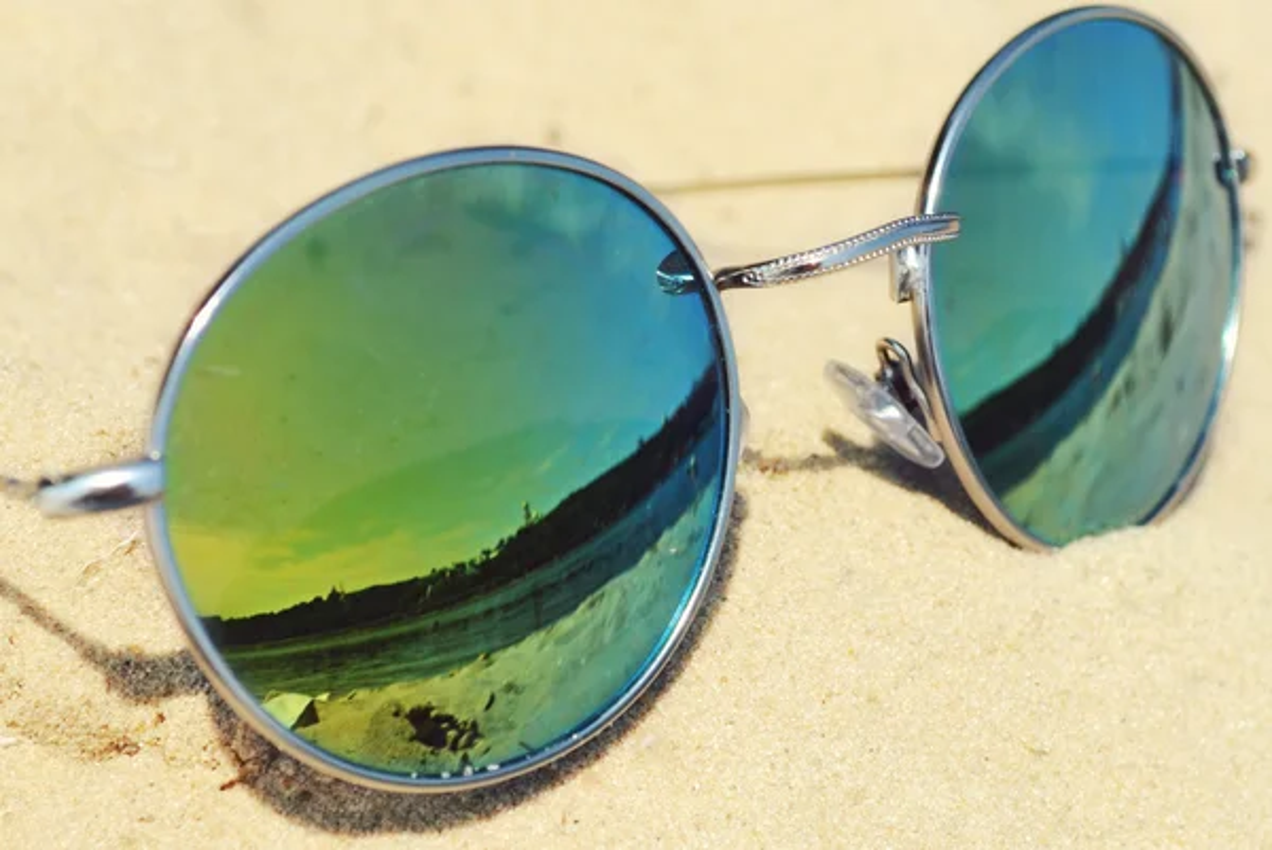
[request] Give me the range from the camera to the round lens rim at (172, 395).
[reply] 15.8 cm
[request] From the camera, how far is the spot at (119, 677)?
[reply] 17.9 cm
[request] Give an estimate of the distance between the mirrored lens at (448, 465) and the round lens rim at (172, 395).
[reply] 2.6 cm
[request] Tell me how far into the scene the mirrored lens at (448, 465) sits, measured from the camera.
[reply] 17.4 cm
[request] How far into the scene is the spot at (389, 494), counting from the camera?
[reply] 17.1 cm
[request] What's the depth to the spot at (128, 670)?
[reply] 17.9 cm
